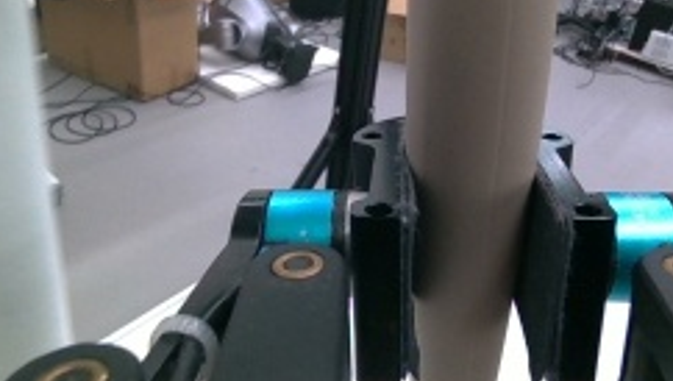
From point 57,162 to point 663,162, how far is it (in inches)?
85.85

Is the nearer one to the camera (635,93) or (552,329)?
(552,329)

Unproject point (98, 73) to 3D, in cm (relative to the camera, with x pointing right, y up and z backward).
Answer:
(-86.5, 43.3, -226.9)

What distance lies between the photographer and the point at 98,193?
1732 millimetres

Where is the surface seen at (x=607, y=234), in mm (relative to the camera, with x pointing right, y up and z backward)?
(35, -6, -75)

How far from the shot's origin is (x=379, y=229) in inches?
3.11

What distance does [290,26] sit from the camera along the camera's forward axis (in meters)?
2.546

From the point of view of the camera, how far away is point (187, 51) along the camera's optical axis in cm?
228.4

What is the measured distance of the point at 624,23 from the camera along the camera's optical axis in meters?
3.415

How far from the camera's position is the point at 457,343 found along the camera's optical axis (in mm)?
99

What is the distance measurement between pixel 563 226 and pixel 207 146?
1.983 m

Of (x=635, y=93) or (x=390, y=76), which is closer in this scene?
(x=390, y=76)

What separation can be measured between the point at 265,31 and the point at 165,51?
438 mm

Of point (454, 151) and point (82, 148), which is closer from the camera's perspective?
point (454, 151)

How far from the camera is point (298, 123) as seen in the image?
2211 mm

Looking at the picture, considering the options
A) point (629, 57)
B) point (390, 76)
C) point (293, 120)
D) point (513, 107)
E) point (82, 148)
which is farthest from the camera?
point (629, 57)

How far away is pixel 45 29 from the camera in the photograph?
2.295 metres

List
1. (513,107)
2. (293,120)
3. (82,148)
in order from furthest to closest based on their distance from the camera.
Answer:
1. (293,120)
2. (82,148)
3. (513,107)

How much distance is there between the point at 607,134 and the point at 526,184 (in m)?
2.676

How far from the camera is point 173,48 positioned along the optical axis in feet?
7.273

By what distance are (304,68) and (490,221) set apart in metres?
2.450

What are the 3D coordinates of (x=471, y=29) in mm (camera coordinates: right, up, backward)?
(18, 21, -76)
